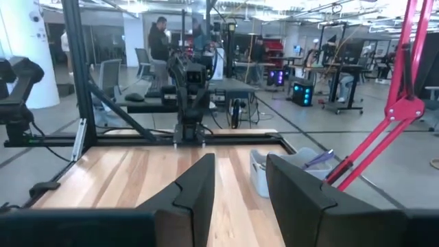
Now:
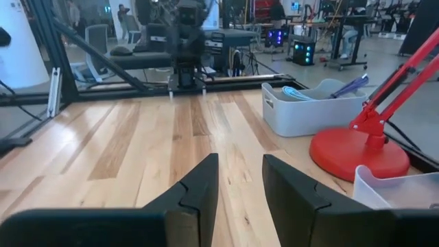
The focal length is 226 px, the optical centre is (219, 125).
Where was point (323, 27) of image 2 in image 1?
[321, 71]
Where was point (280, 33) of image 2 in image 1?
[281, 73]
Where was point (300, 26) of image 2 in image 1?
[300, 69]
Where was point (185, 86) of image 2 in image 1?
[188, 139]
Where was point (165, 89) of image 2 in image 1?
[171, 141]
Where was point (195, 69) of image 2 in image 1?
[198, 125]
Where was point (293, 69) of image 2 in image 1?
[292, 109]
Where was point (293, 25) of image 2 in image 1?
[294, 67]
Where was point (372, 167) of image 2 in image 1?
hidden
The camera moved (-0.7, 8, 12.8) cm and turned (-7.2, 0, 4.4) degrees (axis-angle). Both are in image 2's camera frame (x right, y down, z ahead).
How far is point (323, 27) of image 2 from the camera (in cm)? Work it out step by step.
Match in image 1: (321, 71)
Lens distortion: small
Without the rotation = (321, 71) rotated by (7.2, 0, -4.4) degrees = (319, 32)
Disparity in y = 32 − 27 = 5 px, too small to triangulate
Depth ≈ 473.8 cm
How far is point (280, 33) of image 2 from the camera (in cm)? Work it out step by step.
Match in image 1: (281, 73)
Lens distortion: small
Without the rotation = (281, 73) rotated by (7.2, 0, -4.4) degrees = (278, 37)
Disparity in y = 37 − 33 = 4 px, too small to triangulate
Depth ≈ 508.1 cm
